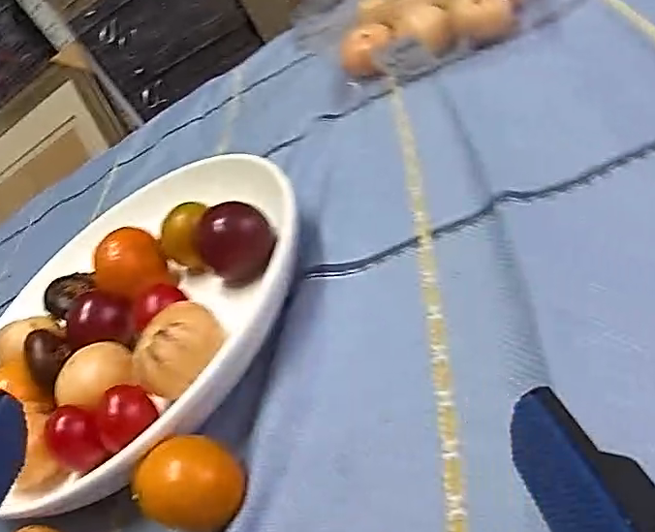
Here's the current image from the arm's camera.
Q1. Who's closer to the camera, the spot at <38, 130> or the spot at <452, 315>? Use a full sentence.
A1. Of the two, the spot at <38, 130> and the spot at <452, 315>, the one nearest the camera is the spot at <452, 315>.

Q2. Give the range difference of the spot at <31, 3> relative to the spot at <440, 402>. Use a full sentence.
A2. The spot at <31, 3> is farther from the camera than the spot at <440, 402> by 104 cm.

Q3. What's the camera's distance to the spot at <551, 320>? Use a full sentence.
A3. The distance from the camera to the spot at <551, 320> is 20 cm.

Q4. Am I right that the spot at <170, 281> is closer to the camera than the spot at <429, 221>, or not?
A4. no

